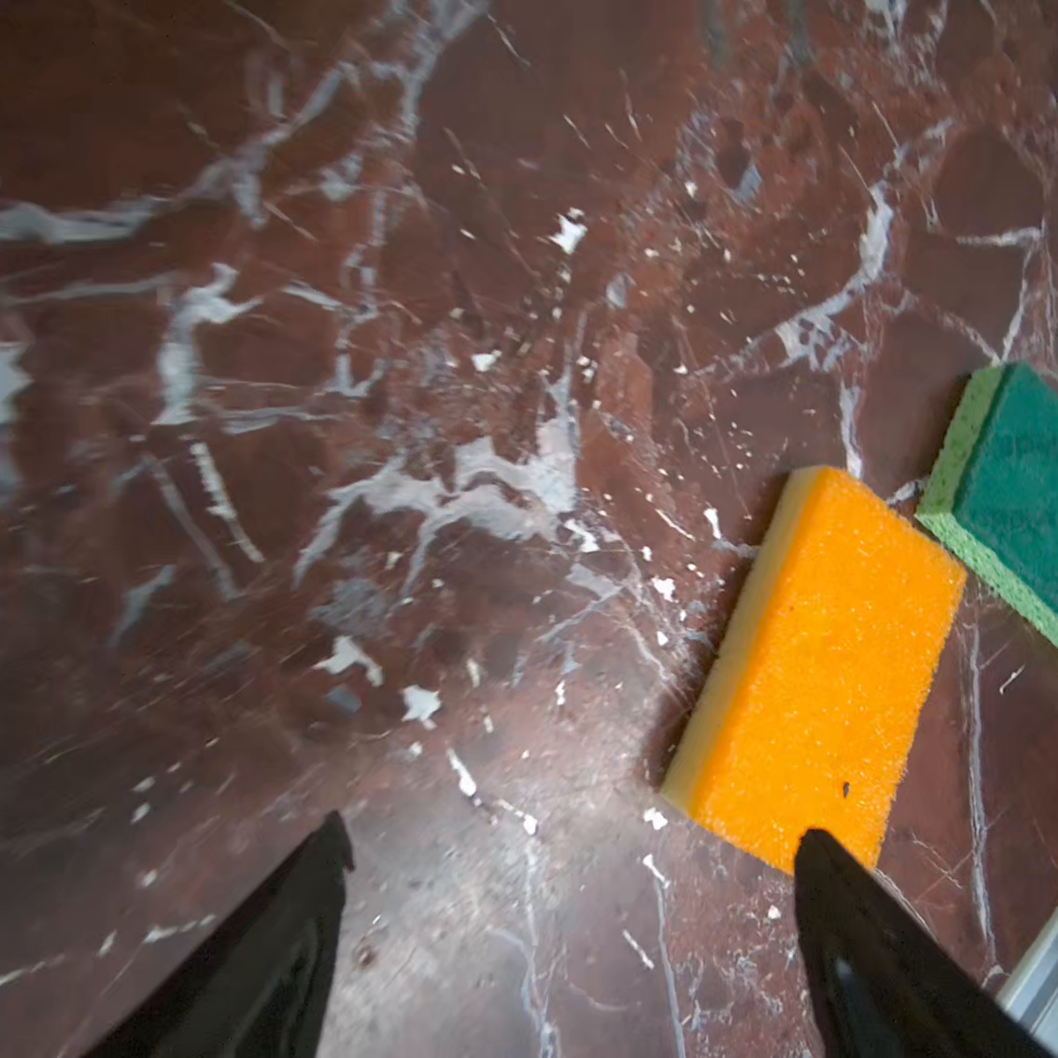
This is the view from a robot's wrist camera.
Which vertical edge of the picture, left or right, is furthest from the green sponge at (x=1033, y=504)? left
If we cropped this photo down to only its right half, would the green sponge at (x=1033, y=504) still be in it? yes
